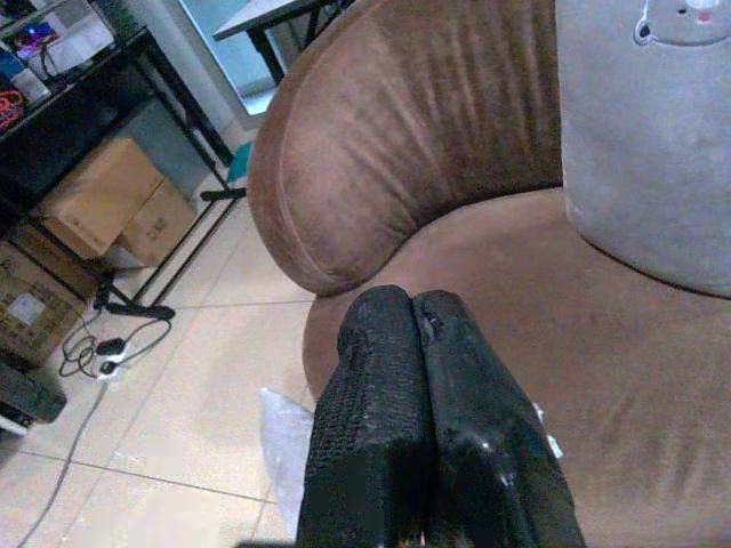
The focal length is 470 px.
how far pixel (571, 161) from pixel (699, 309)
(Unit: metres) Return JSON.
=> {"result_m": 0.217}
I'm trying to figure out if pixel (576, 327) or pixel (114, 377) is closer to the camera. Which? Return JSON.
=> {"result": "pixel (576, 327)"}
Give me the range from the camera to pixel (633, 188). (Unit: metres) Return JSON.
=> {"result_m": 0.479}
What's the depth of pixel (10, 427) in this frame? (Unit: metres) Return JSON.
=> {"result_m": 1.491}
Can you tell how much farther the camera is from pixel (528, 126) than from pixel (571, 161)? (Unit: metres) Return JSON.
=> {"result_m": 0.162}
